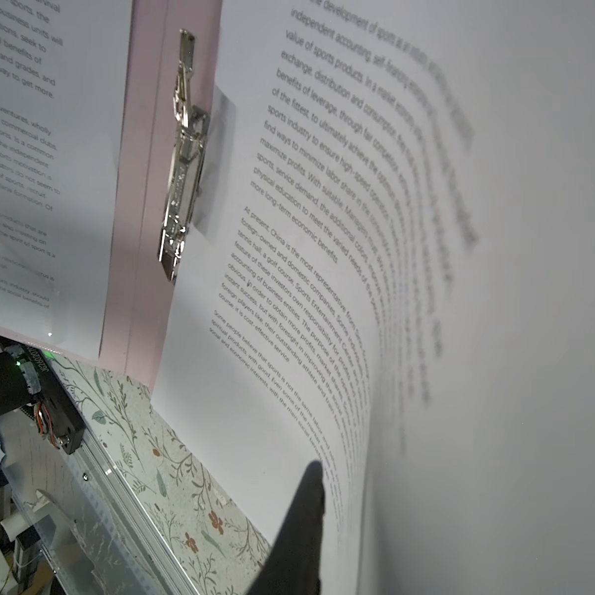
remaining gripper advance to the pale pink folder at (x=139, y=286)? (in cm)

14.4 cm

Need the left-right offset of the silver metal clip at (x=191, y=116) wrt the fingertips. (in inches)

2.6 in to the left

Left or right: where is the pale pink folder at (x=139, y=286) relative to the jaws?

left

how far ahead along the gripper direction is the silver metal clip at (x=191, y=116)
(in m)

0.108 m

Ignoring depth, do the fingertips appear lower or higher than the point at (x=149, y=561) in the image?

higher

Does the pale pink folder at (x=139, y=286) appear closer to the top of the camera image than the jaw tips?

yes

